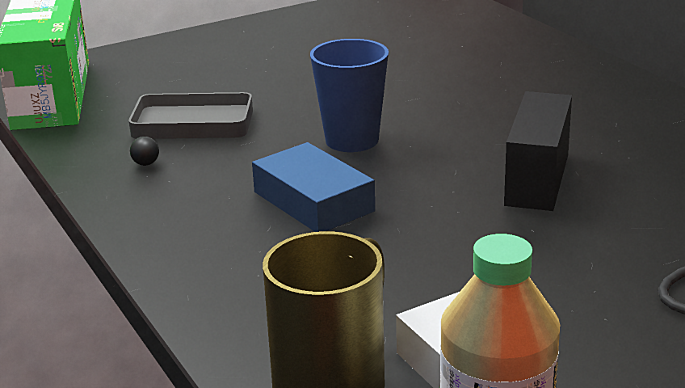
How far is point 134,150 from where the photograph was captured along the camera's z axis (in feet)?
3.343

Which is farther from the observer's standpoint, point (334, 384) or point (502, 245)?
point (334, 384)

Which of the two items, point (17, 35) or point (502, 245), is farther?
point (17, 35)

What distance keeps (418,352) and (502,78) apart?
50.5 centimetres

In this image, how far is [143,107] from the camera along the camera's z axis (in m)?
1.136

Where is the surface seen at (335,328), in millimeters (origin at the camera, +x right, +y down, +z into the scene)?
(-4, 79, 678)

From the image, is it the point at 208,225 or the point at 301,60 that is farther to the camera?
the point at 301,60

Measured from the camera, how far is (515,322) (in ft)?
1.934

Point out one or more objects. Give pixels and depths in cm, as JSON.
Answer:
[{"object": "mug", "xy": [327, 321], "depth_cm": 67.5}, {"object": "bottle", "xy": [499, 323], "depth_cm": 58.9}]

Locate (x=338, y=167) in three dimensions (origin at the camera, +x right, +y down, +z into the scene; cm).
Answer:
(-0.3, -2.2, 95.1)

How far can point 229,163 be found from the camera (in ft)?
3.382

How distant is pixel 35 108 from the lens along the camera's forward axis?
1102mm

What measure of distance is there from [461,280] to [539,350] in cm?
25.7

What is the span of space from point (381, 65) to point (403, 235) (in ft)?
0.580

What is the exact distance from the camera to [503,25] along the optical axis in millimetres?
1318

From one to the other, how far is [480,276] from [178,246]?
0.372 m

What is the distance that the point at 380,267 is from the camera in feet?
2.260

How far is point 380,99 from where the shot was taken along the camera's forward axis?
40.56 inches
